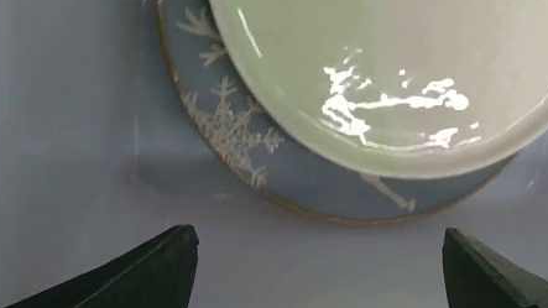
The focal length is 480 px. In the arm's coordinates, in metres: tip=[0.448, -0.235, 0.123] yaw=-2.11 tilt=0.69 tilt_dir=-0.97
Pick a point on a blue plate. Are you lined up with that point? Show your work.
Blue plate: at (290, 173)
Where the gripper would land if lowered straight down: (266, 171)
Error right in the image ≈ 0.012 m
Error up in the image ≈ -0.003 m
Image right, in the arm's axes = (cos(yaw), sin(yaw)) = (cos(-2.11), sin(-2.11)) = (-0.513, -0.858)
Image up, in the arm's axes = (-sin(yaw), cos(yaw)) = (0.858, -0.513)
Move = error right × image right + error up × image up = 0.012 × (-0.513, -0.858) + (-0.003) × (0.858, -0.513) = (-0.009, -0.009) m
Target = tip + move = (0.448, -0.235) + (-0.009, -0.009) = (0.439, -0.244) m
Distance to move = √((-0.009)² + (-0.009)²) = 0.013 m
Lined up (within 0.02 m)? 0.013 < 0.02, so yes
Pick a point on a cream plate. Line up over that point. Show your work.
Cream plate: at (413, 27)
Where the gripper would land if lowered straight down: (266, 171)
Error right in the image ≈ 0.063 m
Error up in the image ≈ 0.066 m
Image right, in the arm's axes = (cos(yaw), sin(yaw)) = (cos(-2.11), sin(-2.11)) = (-0.513, -0.858)
Image up, in the arm's axes = (-sin(yaw), cos(yaw)) = (0.858, -0.513)
Move = error right × image right + error up × image up = 0.063 × (-0.513, -0.858) + 0.066 × (0.858, -0.513) = (0.024, -0.088) m
Target = tip + move = (0.448, -0.235) + (0.024, -0.088) = (0.472, -0.323) m
Distance to move = √(0.024² + (-0.088)²) = 0.091 m
Lined up before the move (within 0.02 m)? 0.091 ≥ 0.02, so no
